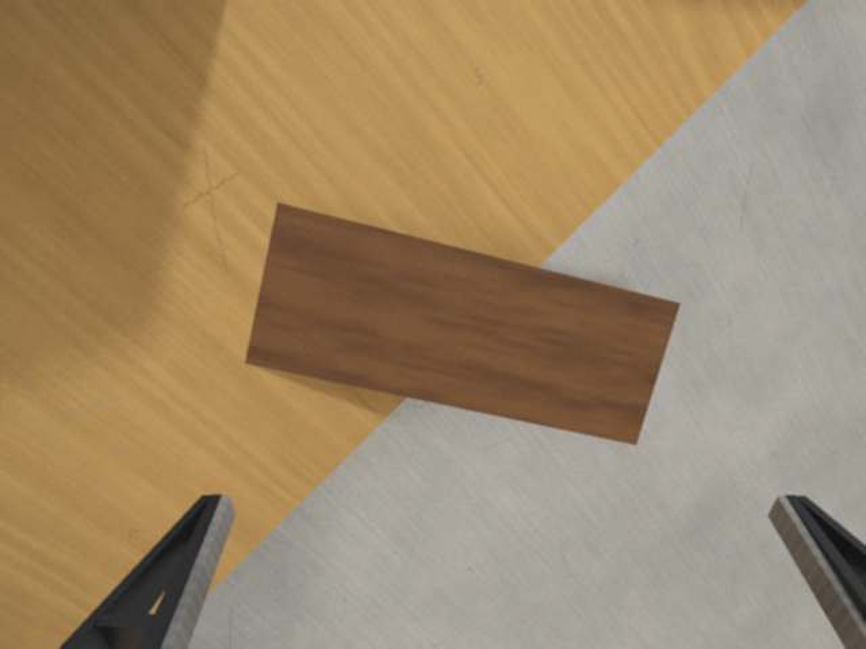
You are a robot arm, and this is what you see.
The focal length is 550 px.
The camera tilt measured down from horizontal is 72°.
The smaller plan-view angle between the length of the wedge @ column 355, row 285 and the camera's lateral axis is 14°.
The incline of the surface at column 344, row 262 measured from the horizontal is 8°.
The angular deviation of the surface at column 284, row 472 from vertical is 90°.
